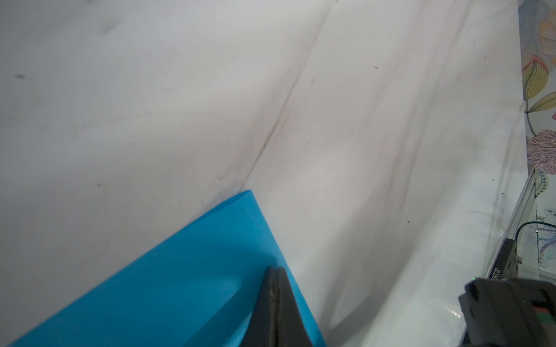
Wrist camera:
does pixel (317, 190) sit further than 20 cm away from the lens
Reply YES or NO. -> NO
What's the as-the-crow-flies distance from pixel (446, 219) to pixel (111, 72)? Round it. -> approx. 28 cm
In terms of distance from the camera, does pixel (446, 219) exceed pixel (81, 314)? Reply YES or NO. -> YES
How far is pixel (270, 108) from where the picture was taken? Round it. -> approx. 9 cm
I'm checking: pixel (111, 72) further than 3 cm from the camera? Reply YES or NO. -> YES
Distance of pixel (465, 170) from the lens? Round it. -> approx. 22 cm
